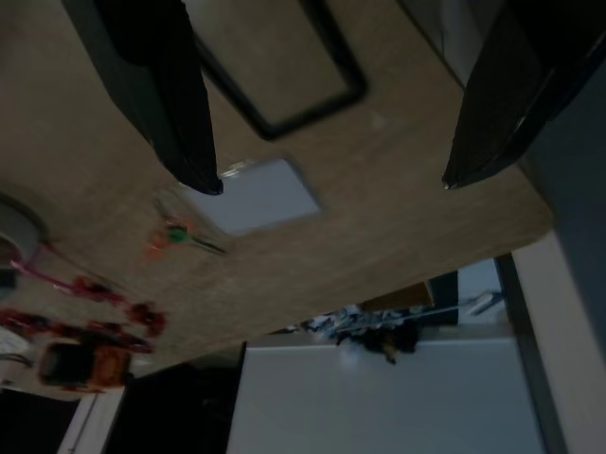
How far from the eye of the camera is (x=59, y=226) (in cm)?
32.2

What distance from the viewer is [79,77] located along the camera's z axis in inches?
8.05

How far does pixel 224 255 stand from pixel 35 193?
154mm

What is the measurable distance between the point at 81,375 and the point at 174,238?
12.75 inches

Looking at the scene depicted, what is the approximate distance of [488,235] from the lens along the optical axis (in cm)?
27.5

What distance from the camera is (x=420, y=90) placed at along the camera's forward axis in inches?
7.59

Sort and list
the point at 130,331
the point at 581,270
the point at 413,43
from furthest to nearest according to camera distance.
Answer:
the point at 130,331 > the point at 581,270 > the point at 413,43

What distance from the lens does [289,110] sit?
0.685ft

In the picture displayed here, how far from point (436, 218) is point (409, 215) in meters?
0.019

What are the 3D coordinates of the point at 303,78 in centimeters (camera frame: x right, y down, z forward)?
(0.0, -8.0, 19.3)

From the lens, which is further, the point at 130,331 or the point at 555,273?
the point at 130,331

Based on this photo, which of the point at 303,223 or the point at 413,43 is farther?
the point at 303,223

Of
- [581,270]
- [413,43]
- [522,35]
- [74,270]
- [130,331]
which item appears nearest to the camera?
[522,35]

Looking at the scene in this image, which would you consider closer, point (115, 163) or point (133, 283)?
point (115, 163)

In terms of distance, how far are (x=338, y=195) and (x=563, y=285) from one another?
0.169m

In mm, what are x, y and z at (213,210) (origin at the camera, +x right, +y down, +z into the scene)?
(-68, -18, 285)

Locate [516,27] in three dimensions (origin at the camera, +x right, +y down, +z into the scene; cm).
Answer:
(4.2, -4.0, 7.3)

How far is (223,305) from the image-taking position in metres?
0.429

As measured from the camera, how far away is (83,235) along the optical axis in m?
0.331

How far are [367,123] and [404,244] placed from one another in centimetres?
11.8

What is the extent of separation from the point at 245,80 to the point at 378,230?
147 mm

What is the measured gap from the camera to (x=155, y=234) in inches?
12.48

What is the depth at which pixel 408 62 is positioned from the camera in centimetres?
18.2
